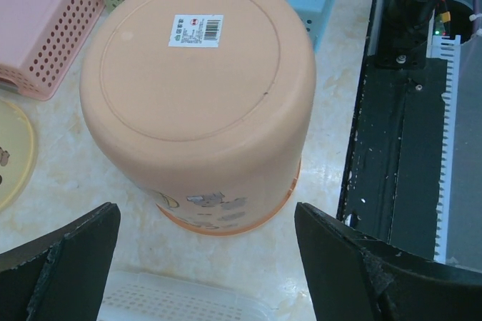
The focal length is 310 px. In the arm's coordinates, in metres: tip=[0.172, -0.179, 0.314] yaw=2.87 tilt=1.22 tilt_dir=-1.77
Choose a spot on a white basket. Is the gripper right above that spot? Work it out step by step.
White basket: pixel (157, 308)
Spot straight below the gripper: (247, 257)
Error right in the image ≈ -0.102 m
Error up in the image ≈ -0.063 m
Image right, in the arm's axes = (cos(yaw), sin(yaw)) = (cos(2.87), sin(2.87)) = (-0.963, 0.268)
Image up, in the arm's axes = (-sin(yaw), cos(yaw)) = (-0.268, -0.963)
Move = error right * image right + error up * image up = -0.102 * (-0.963, 0.268) + (-0.063) * (-0.268, -0.963) = (0.115, 0.033) m
Goal = tip + move = (0.172, -0.179) + (0.115, 0.033) = (0.287, -0.146) m
Length of the move = sqrt(0.115^2 + 0.033^2) = 0.120 m
Lined up (within 0.02 m)? 0.120 >= 0.02, so no
